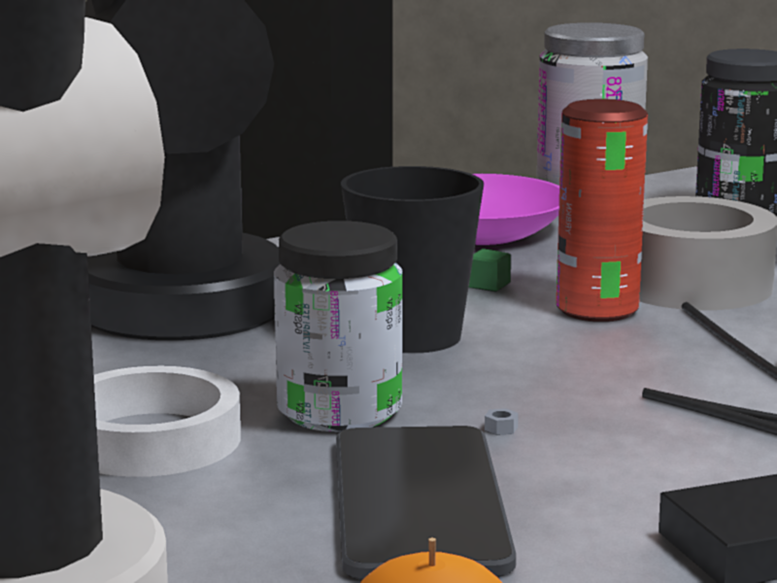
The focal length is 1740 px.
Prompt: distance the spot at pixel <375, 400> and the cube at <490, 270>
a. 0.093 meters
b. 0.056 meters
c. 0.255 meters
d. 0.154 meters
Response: c. 0.255 meters

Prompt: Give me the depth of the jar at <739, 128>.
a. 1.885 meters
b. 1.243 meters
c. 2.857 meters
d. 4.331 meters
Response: b. 1.243 meters

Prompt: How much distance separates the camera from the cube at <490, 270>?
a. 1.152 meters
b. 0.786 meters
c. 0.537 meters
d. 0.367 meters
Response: a. 1.152 meters

